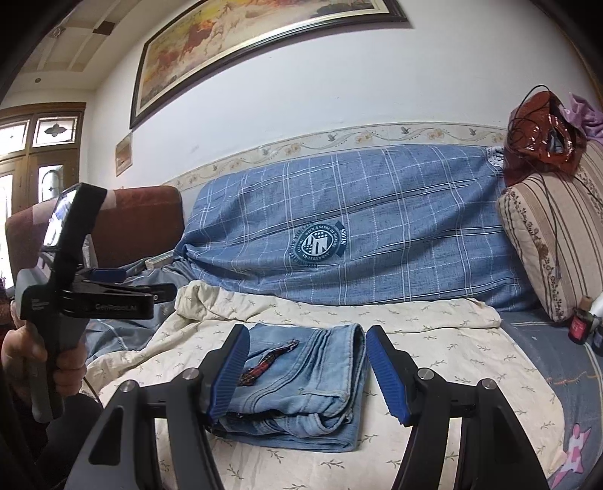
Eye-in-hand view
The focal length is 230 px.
the spot at pixel (459, 377) depth (from camera) = 0.247 m
lens-to-spot at pixel (386, 380) distance = 0.085 m
closer one (the spot at pixel (477, 227), the spot at pixel (124, 247)) = the spot at pixel (477, 227)
foreground pick, the spot at pixel (280, 266) vs the spot at pixel (161, 196) = the spot at pixel (280, 266)
the spot at pixel (469, 109) distance to camera = 0.612 m
